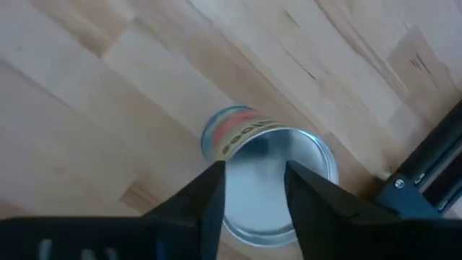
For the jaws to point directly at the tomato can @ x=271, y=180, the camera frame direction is down.
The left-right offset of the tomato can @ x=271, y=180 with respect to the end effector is 1.0 cm right.
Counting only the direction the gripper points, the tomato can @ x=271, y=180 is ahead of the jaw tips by 1.6 cm.
